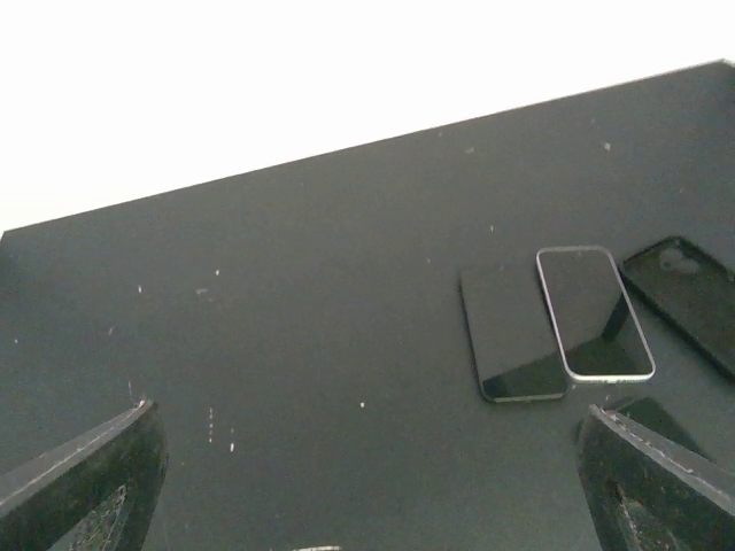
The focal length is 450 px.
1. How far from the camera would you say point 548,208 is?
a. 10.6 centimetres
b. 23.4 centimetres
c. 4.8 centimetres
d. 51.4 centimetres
d
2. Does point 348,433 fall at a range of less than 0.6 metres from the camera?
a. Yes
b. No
a
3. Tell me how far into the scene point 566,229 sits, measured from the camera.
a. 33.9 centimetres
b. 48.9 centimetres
b
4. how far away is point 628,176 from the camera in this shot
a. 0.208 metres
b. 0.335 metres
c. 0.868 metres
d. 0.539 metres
d
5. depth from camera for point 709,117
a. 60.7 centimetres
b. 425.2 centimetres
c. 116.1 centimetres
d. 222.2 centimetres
a
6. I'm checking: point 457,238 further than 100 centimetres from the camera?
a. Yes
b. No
b
